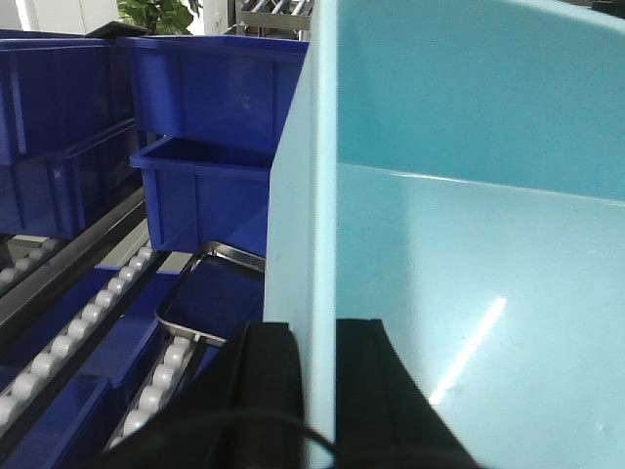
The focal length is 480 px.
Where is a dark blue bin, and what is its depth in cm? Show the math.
Position in the image: (55, 194)
Opposite edges: (59, 153), (84, 227)
Size in the image = sqrt((84 - 59)^2 + (227 - 153)^2) = 78 px
Actual size ≈ 13.1 cm
Depth = focal length * actual size / size in the image = 480 * 13.1 / 78 = 80.6 cm
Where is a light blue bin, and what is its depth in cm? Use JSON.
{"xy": [447, 197], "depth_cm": 23.8}
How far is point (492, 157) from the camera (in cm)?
23.7
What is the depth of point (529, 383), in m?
0.21
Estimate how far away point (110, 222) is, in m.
0.87
